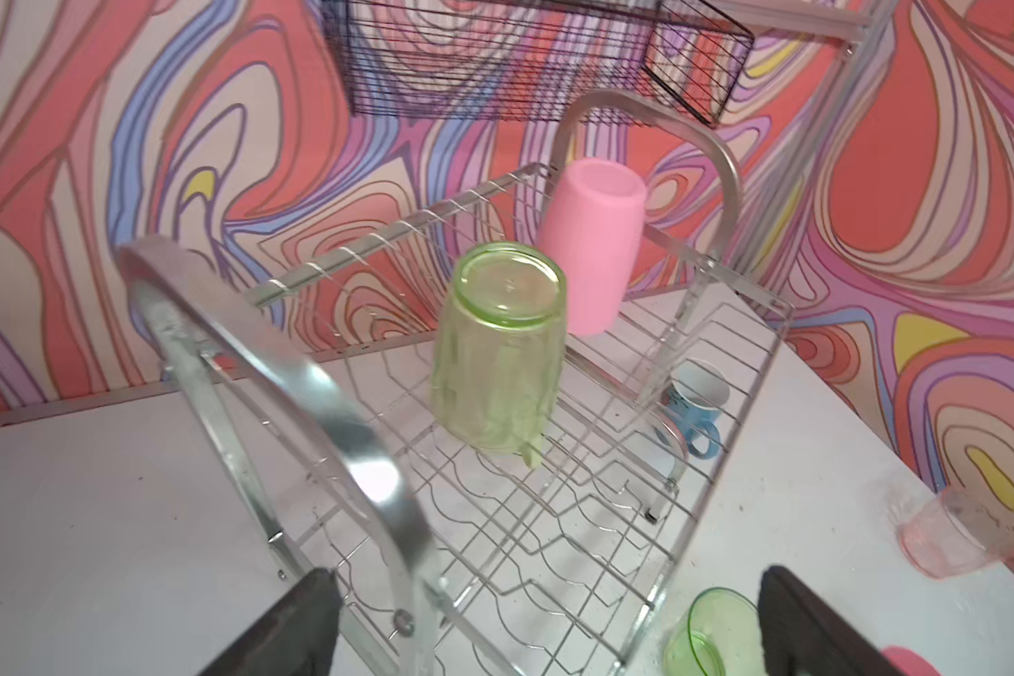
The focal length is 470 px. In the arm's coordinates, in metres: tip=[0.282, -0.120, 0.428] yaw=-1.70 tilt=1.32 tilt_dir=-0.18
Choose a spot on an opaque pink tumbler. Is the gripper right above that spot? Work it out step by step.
Opaque pink tumbler: pixel (597, 211)
Where the gripper would land: below the image
Gap right in the image ≈ 0.043 m
Gap up in the image ≈ 0.238 m
Image right, in the arm's axes = (cos(yaw), sin(yaw)) = (cos(-1.70), sin(-1.70)) = (-0.129, -0.992)
Image up, in the arm's axes = (-sin(yaw), cos(yaw)) = (0.992, -0.129)
Move = gap right × image right + gap up × image up = 0.043 × (-0.129, -0.992) + 0.238 × (0.992, -0.129) = (0.231, -0.073) m
Target = tip + move = (0.282, -0.120) + (0.231, -0.073) = (0.513, -0.193) m
Distance to move = √(0.231² + (-0.073)²) = 0.242 m
Lined up (within 0.02 m)? 0.242 ≥ 0.02, so no
